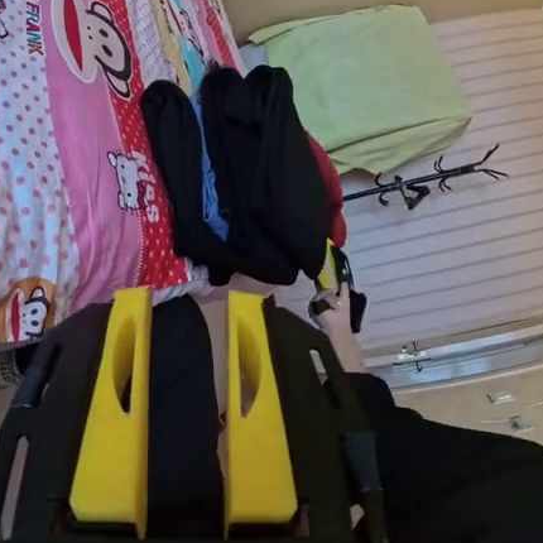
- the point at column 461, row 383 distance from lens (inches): 64
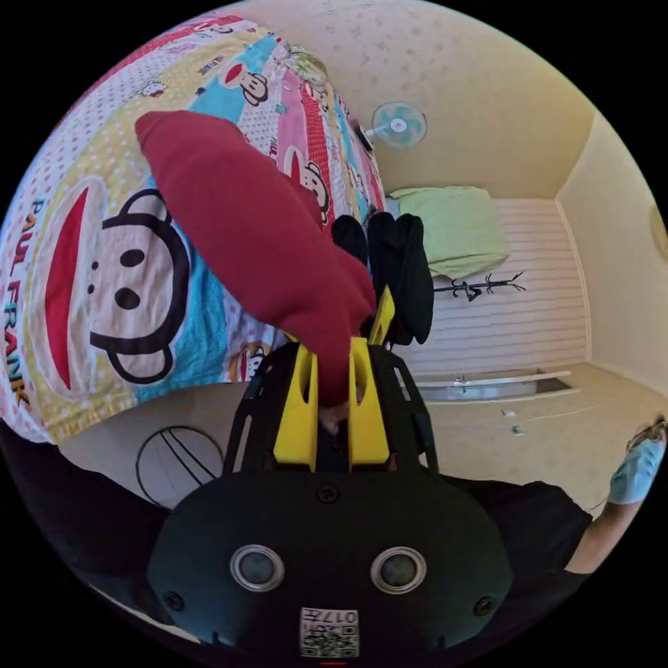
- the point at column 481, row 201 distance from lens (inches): 60
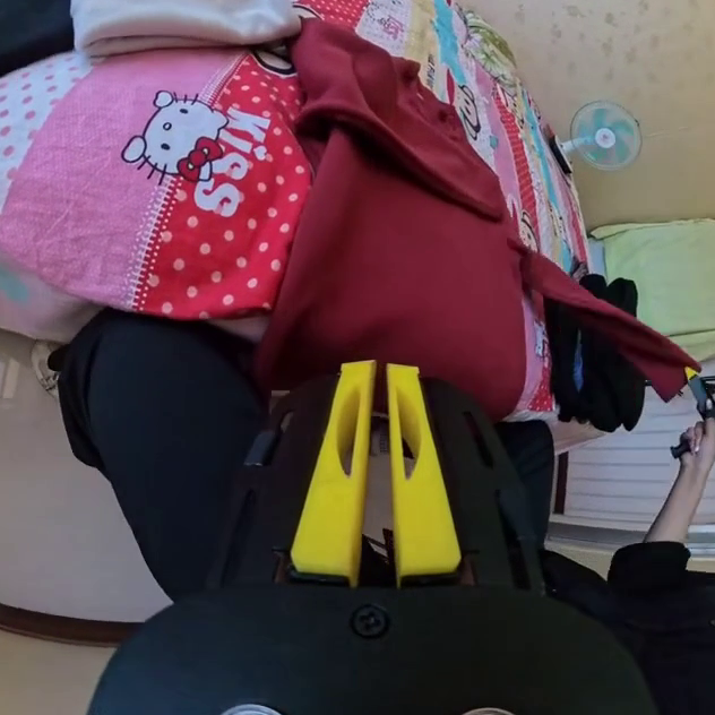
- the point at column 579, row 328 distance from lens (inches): 25
